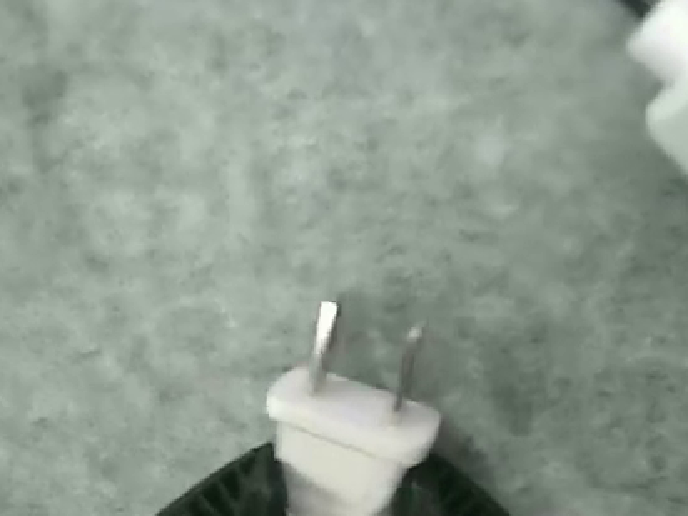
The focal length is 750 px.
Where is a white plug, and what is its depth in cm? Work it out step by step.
Location: (351, 436)
Edges: (267, 413), (394, 490)
Apparent size = √((394 − 267)² + (490 − 413)²) = 149 px
Real size ≈ 2.2 cm
Distance = focal length × real size ÷ apparent size = 750 × 2.2 ÷ 149 = 11.1 cm
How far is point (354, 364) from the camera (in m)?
0.118
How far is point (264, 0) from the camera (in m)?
0.109
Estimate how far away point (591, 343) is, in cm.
11.2
